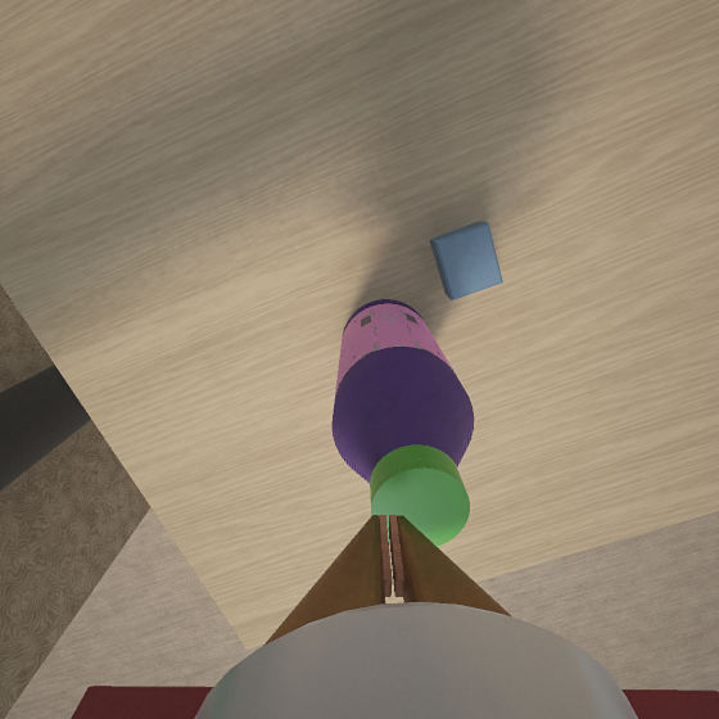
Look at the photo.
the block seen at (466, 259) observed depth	25 cm
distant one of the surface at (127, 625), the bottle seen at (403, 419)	The surface at (127, 625)
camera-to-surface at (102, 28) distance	23 cm
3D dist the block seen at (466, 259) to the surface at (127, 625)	189 cm
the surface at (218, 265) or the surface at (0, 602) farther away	The surface at (0, 602)
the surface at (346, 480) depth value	33 cm
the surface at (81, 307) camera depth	28 cm
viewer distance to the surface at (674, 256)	27 cm
